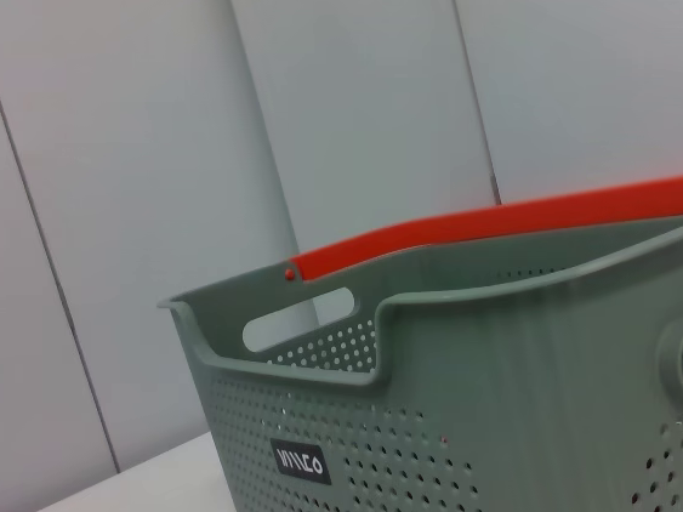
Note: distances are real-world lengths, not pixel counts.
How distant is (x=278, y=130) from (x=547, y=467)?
649 millimetres

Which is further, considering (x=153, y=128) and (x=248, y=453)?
(x=153, y=128)

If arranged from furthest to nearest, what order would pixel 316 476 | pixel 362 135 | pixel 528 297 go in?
pixel 362 135 > pixel 316 476 > pixel 528 297

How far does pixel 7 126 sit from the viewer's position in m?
0.786

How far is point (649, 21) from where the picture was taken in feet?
1.408

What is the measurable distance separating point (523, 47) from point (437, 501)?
1.082 ft

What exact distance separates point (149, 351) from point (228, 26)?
400 millimetres

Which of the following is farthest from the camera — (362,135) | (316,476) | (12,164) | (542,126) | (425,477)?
(12,164)

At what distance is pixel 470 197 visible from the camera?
1.978 ft

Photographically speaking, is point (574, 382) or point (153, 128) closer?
point (574, 382)

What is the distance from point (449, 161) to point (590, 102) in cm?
15.3

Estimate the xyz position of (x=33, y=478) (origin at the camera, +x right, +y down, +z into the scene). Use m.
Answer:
(-0.326, 0.236, 0.790)

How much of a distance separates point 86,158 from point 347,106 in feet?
1.012

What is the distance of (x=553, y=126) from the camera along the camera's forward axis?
510 millimetres

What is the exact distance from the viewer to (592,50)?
1.532ft

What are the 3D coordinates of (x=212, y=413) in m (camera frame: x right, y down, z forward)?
(-0.085, 0.104, 0.489)

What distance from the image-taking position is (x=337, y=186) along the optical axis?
77.6 centimetres

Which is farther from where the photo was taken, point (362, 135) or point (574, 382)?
point (362, 135)

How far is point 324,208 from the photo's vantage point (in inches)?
32.15

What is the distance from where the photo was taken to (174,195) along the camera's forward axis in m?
0.872

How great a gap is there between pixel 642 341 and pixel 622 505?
0.205 feet

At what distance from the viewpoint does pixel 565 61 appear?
1.593 feet

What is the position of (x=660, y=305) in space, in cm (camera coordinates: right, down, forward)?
(12.1, 1.9, 27.7)
